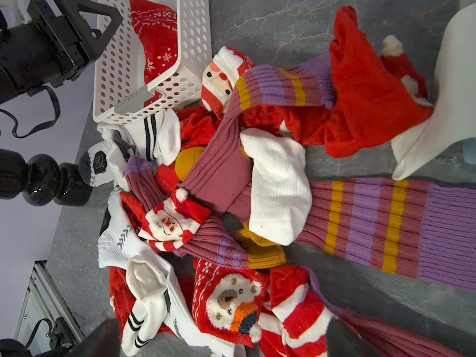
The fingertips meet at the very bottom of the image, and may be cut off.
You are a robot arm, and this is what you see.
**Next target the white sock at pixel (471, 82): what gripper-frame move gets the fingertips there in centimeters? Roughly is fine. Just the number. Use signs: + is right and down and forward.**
14, -8, 9

